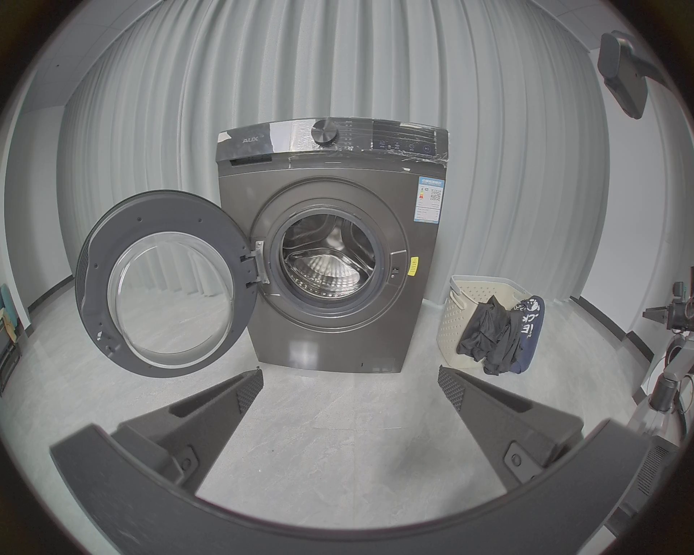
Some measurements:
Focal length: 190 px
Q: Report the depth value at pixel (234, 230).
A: Approximately 40.4 centimetres.
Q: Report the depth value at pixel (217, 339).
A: Approximately 37.4 centimetres.
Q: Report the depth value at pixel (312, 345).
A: Approximately 63.4 centimetres.
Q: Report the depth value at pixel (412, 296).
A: Approximately 53.2 centimetres.
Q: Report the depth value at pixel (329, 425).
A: Approximately 51.2 centimetres.
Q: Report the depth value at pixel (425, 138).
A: Approximately 35.1 centimetres.
